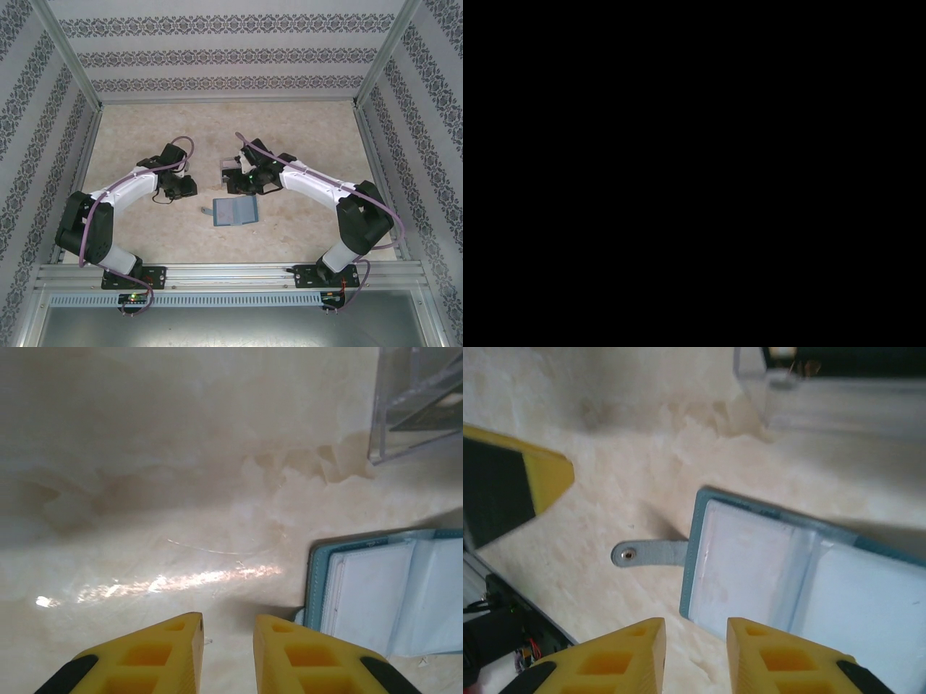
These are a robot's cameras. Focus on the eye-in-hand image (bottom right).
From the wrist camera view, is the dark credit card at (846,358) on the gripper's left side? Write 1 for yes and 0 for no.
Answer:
0
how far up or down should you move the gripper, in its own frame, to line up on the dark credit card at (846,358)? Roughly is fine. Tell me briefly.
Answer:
Estimate: 8 cm up.
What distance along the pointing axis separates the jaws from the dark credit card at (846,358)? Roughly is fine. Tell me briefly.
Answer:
8 cm.
